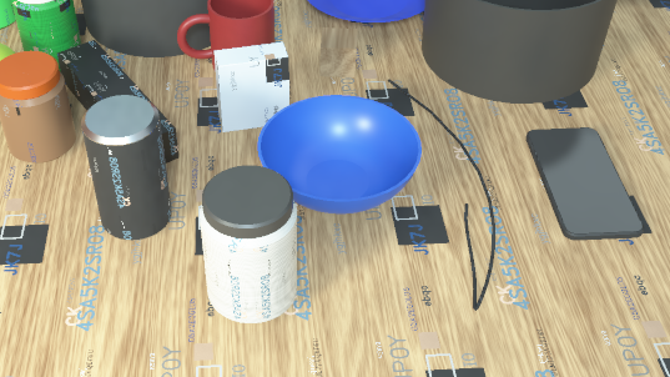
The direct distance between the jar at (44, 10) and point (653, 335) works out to 26.1 in.
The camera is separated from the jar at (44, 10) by 36.3 in.
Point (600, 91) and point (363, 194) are 12.1 in apart.
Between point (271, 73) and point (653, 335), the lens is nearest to point (653, 335).
